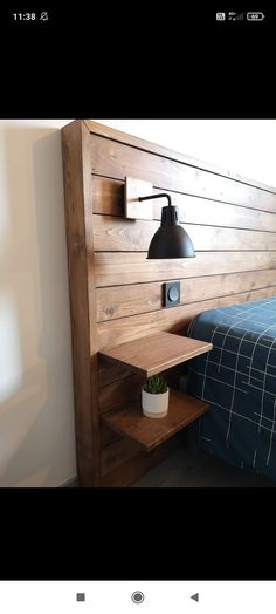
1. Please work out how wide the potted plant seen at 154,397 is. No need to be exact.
86 mm
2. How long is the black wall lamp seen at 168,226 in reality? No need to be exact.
293 mm
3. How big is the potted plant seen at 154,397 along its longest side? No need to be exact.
141 mm
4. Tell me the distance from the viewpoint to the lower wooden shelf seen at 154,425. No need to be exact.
1143 mm
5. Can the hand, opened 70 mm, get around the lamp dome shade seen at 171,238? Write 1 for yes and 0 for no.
0
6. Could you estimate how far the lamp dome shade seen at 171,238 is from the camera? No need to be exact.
1051 mm
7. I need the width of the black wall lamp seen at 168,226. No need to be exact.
153 mm
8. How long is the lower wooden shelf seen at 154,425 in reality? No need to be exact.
324 mm
